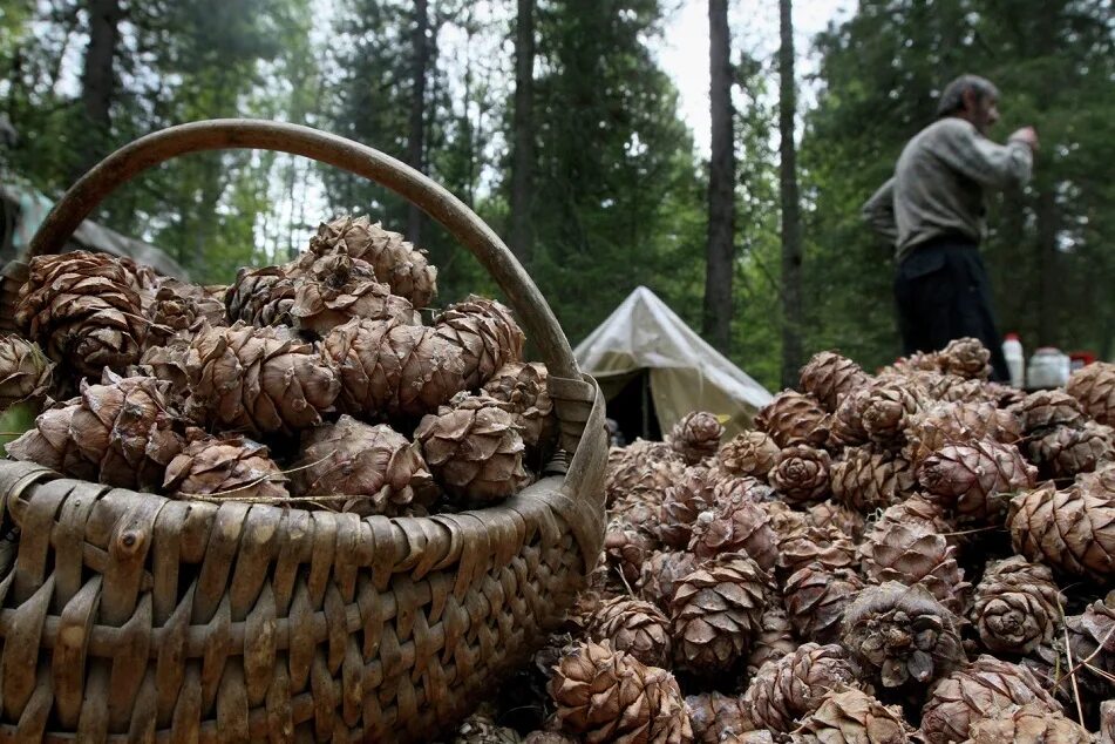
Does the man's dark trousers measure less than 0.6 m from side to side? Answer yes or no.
Yes.
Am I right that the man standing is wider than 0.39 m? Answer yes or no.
Yes.
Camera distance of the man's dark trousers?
4.06 m.
